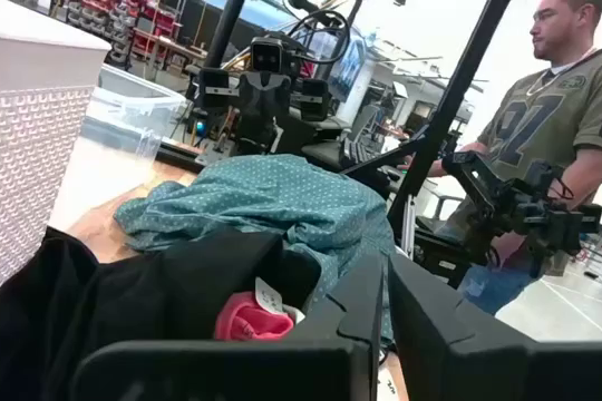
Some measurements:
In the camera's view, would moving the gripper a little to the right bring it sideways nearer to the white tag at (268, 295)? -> No.
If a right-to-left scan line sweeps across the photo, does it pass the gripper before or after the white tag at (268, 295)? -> Before.
